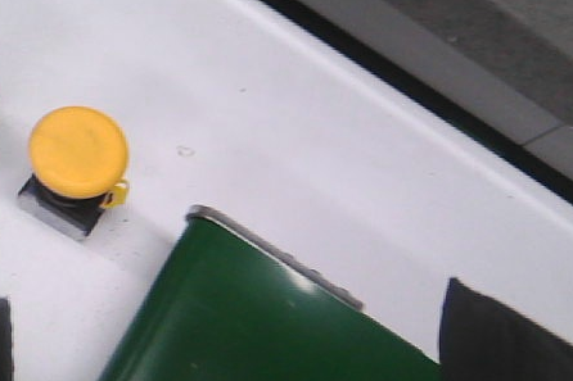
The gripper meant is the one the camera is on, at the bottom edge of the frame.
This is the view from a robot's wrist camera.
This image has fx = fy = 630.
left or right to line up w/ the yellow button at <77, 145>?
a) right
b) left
b

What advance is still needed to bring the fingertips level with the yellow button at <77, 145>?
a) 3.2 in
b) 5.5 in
b

